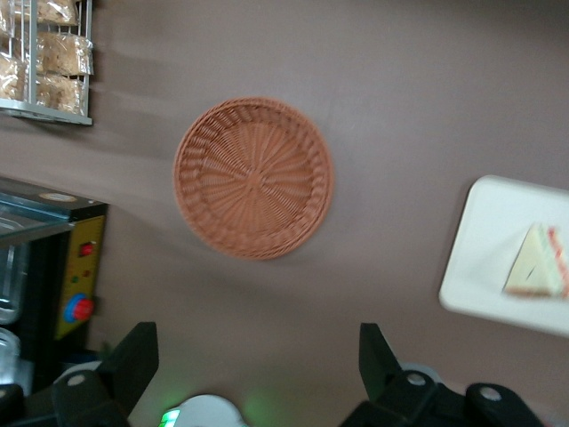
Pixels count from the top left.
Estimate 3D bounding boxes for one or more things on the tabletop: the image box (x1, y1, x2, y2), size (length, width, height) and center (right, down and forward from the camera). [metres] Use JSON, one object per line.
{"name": "round brown wicker basket", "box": [173, 97, 333, 260], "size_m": [0.285, 0.284, 0.055], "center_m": [-0.057, -0.063, 0.655]}

